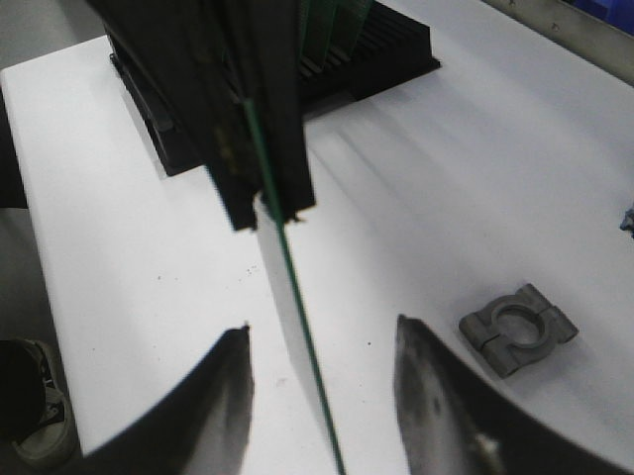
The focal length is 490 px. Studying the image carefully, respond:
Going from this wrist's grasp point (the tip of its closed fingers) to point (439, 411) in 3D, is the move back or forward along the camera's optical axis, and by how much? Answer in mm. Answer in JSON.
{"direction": "back", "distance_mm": 36}

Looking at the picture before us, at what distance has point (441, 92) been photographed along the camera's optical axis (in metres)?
0.44

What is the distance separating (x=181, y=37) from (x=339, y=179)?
0.982ft

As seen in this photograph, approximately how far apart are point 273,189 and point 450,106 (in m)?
0.37

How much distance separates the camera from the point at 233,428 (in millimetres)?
94

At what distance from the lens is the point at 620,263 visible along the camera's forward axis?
312 millimetres

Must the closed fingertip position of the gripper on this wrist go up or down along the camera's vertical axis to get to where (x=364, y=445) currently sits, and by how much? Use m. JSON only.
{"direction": "down", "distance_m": 0.082}

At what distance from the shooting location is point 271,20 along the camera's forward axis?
86 mm

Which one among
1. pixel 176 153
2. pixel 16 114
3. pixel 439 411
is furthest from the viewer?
pixel 16 114

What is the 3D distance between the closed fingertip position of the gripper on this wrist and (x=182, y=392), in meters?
0.04

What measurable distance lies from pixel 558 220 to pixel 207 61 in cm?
31.5

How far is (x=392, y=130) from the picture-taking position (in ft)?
1.34

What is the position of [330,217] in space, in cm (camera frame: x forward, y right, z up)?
(35.5, 1.2, 0.7)

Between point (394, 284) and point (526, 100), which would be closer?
point (394, 284)

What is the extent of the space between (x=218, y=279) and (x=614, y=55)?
38.1cm

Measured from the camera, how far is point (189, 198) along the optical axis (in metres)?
0.38

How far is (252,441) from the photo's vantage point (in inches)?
10.26

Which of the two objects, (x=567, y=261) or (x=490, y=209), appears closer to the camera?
(x=567, y=261)

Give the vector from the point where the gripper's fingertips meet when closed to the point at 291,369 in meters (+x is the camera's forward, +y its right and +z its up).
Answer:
(0.168, -0.016, -0.051)

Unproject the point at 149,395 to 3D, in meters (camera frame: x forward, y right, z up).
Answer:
(0.281, -0.094, -0.097)

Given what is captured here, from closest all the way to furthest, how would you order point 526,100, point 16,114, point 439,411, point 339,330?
point 439,411 < point 339,330 < point 526,100 < point 16,114

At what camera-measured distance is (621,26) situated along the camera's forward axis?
0.41m

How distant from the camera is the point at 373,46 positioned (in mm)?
428

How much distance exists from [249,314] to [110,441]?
239 mm

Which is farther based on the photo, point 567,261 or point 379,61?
point 379,61

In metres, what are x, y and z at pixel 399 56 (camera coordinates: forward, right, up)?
(0.436, 0.076, 0.151)

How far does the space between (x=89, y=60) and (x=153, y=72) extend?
497mm
